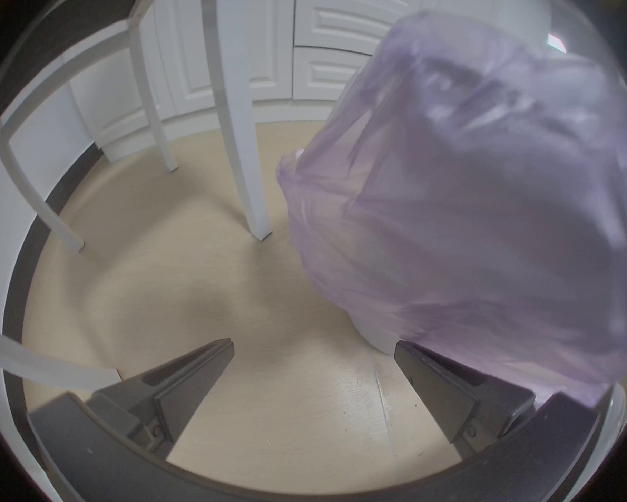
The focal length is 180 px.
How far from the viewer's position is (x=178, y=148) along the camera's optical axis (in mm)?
453

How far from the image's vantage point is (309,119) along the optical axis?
0.587 meters

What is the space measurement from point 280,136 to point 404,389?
65.8 cm

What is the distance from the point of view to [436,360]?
0.202 feet

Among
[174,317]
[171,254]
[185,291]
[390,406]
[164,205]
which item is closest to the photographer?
[390,406]

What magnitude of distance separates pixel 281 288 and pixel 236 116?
204 mm

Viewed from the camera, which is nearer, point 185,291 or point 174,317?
point 174,317

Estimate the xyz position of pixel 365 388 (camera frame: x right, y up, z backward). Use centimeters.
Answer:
(6.4, -16.7, -17.8)

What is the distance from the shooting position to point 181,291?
0.221 meters

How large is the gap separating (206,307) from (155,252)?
0.155 metres

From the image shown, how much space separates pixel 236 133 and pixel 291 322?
21.8 cm

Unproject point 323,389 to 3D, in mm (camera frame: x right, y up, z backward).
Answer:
(12, -162, -175)

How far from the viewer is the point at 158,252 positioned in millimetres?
250

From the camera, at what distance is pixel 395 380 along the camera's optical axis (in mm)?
184

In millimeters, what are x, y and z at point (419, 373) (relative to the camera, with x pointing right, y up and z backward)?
(49, -56, -65)

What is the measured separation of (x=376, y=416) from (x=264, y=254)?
0.268 metres

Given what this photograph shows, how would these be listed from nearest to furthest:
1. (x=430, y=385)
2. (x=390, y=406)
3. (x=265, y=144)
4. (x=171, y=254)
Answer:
(x=430, y=385)
(x=390, y=406)
(x=171, y=254)
(x=265, y=144)

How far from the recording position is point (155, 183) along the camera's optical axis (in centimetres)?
35.4

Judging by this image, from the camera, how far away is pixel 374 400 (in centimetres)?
17.0

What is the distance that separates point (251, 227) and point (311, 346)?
189 millimetres

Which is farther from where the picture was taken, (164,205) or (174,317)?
(164,205)

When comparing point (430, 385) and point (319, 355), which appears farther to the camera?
point (319, 355)

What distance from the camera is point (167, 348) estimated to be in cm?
17.6
